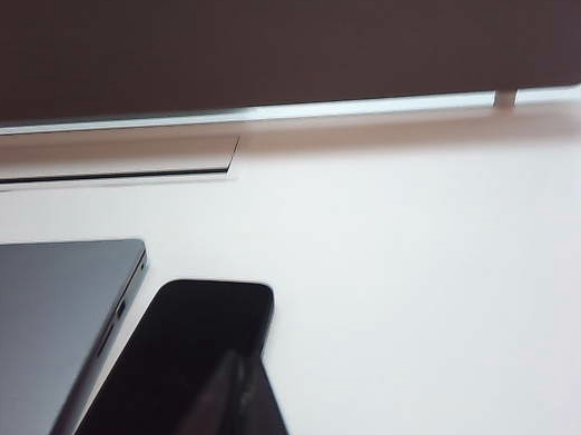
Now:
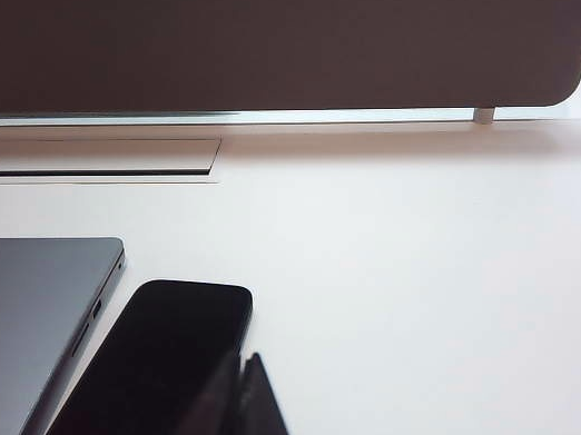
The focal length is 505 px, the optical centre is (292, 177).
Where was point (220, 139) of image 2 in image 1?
[238, 137]
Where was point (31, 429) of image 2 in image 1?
[60, 430]
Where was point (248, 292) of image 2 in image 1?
[270, 289]
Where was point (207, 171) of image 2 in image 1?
[225, 169]
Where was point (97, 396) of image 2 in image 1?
[122, 396]
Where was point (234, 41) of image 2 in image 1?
[246, 38]
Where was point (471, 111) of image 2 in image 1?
[491, 96]
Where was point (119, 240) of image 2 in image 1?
[141, 241]
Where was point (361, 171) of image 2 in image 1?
[379, 163]
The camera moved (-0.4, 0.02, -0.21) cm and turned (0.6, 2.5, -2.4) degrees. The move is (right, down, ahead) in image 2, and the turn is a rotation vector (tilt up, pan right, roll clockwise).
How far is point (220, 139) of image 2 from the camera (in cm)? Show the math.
Match in image 1: (238, 137)
Lens distortion: small
Without the rotation = (238, 137) rotated by (-0.6, -2.5, 2.4) degrees = (217, 139)
Parallax in x = 217 − 220 = -3 px, too small to triangulate
Estimated depth ≈ 61.3 cm
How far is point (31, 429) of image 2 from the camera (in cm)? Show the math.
Match in image 1: (60, 430)
Lens distortion: small
Without the rotation = (60, 430) rotated by (-0.6, -2.5, 2.4) degrees = (21, 432)
Parallax in x = 21 − 31 = -10 px
Pixels from centre = 21 − 292 = -271 px
Depth = (focal length × move right − pixels from centre × move ahead) ÷ parallax = (505 × (-0.4) − (-271) × (-0.21)) ÷ (-10) = (-202 − 56.91) ÷ (-10) = -258.91 ÷ (-10) = 25.9 cm
